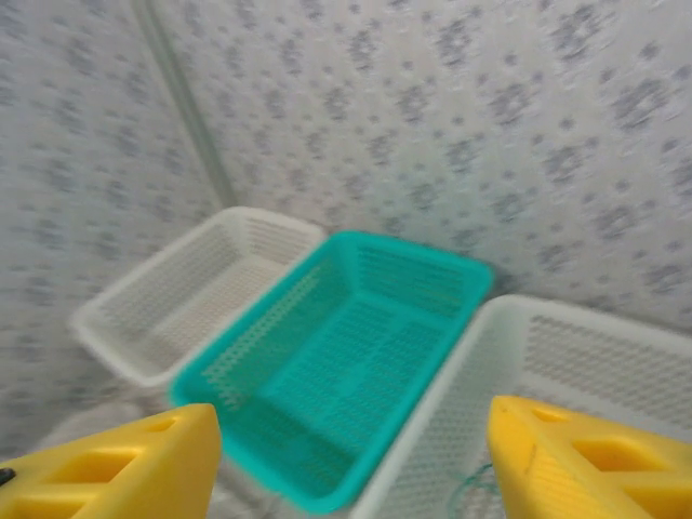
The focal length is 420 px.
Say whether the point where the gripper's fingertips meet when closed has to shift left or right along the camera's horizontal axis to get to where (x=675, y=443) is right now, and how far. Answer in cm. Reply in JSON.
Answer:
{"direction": "right", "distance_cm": 5.2}

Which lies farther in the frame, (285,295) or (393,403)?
(285,295)

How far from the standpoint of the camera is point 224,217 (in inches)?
31.58

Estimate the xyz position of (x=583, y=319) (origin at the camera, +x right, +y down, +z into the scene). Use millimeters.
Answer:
(248, 63, 441)

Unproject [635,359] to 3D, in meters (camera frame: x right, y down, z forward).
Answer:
(0.291, 0.101, 0.422)

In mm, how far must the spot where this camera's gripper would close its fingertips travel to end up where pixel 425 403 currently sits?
331

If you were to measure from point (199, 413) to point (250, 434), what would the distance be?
49.5 cm

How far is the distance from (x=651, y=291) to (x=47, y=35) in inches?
32.84

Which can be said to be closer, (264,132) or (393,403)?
(393,403)

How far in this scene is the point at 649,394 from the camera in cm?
42.7

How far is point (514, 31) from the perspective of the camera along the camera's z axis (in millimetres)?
402

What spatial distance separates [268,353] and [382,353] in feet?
0.516

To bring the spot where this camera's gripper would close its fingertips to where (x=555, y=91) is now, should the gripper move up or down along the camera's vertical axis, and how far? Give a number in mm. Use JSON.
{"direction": "up", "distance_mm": 202}

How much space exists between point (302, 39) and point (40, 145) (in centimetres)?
39.3

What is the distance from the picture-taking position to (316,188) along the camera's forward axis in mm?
702

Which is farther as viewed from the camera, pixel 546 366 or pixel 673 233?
pixel 546 366

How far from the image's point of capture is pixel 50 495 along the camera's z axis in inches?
2.30

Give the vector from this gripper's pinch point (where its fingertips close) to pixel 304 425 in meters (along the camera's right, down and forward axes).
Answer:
(-0.055, 0.172, 0.433)

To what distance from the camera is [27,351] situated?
0.620 metres

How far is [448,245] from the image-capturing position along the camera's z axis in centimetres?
61.5

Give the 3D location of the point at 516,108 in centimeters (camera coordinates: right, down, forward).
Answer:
(17.9, -16.0, 44.4)

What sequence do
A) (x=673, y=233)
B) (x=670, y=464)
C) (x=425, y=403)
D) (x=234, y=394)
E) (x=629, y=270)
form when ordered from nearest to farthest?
(x=670, y=464), (x=425, y=403), (x=673, y=233), (x=629, y=270), (x=234, y=394)

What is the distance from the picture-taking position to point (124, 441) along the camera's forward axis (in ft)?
0.240

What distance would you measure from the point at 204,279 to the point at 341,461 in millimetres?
448

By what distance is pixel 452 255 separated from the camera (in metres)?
0.567

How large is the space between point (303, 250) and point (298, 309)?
0.148m

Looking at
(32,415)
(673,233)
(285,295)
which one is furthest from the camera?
(32,415)
